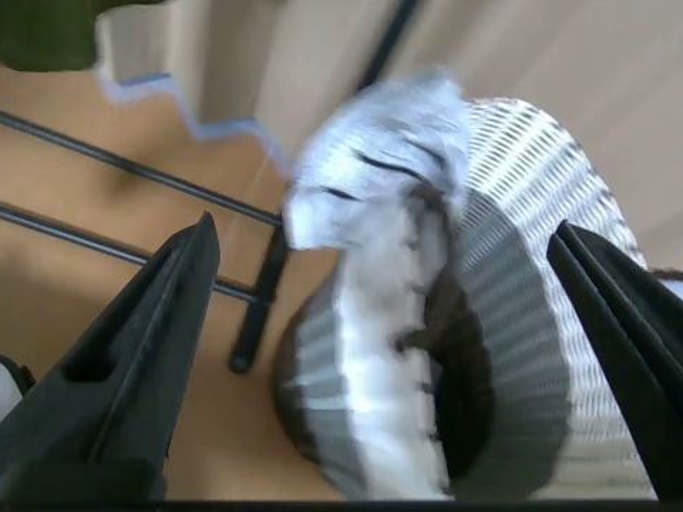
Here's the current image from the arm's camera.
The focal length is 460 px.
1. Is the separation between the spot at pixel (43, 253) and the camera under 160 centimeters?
yep
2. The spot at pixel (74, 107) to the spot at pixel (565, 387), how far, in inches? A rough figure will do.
34 inches
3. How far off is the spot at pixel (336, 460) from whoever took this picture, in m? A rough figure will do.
0.52 meters
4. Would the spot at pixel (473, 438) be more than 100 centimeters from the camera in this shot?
nope
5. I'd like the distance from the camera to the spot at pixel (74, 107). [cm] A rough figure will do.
80 centimeters
